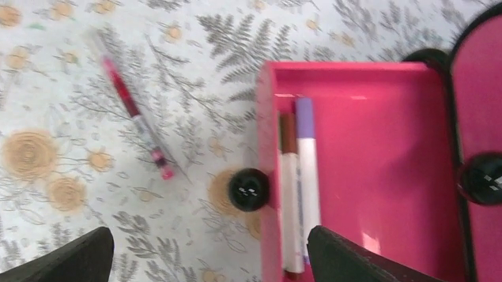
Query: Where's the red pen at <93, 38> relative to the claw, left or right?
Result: left
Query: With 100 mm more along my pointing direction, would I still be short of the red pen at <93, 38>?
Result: Yep
